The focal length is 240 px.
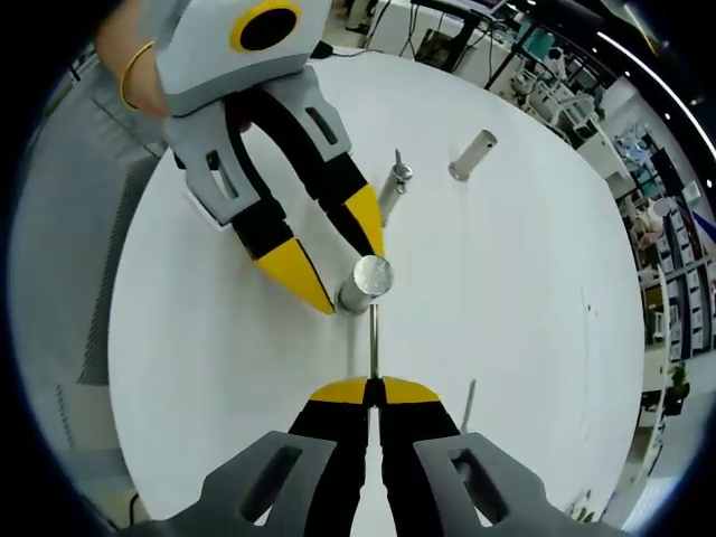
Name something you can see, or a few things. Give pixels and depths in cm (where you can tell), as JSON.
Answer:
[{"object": "thin cotter pin", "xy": [373, 342]}, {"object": "short upright metal pin", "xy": [364, 278], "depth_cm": 10.6}, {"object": "loose cotter pin", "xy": [468, 405], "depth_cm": 16.3}]

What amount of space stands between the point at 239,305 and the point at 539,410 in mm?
307

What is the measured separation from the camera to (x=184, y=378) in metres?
0.12

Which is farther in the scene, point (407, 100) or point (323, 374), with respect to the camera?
point (407, 100)

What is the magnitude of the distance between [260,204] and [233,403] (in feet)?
0.44

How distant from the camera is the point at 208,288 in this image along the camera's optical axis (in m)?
0.14

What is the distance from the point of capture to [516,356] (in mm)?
187

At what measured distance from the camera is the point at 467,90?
33.1 cm

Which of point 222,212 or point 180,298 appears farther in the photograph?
point 180,298

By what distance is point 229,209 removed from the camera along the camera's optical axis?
3.34 inches

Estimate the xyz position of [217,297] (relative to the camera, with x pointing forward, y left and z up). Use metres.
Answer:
(0.144, 0.109, -0.017)

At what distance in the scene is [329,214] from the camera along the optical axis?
12.4 cm

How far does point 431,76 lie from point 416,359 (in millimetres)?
460

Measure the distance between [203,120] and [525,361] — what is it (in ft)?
0.99

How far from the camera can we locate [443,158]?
0.24 meters

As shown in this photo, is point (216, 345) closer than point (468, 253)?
Yes

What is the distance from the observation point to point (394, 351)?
16.3 centimetres

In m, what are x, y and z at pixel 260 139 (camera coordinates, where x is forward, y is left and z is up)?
(0.189, 0.109, 0.133)
